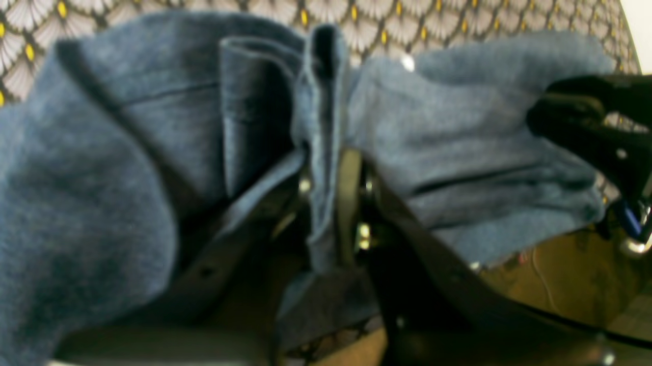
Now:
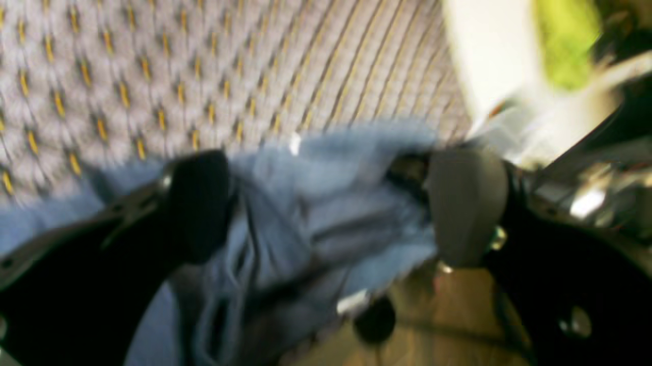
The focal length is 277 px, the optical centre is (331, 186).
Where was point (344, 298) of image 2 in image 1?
hidden
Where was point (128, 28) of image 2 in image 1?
out of view
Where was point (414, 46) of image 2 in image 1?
out of view
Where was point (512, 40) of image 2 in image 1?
out of view
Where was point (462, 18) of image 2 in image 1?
out of view
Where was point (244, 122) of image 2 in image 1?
[339, 33]
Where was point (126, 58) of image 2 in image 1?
out of view
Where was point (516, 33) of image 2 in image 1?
out of view
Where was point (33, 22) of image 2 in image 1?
out of view
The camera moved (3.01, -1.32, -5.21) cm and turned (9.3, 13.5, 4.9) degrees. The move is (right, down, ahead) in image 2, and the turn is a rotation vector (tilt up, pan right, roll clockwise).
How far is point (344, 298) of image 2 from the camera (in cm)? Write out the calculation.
Match in image 1: hidden, so can't triangulate
Depth ≈ 25.0 cm
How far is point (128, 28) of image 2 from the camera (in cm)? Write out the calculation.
Match in image 1: out of view, so can't triangulate
Depth ≈ 20.9 cm
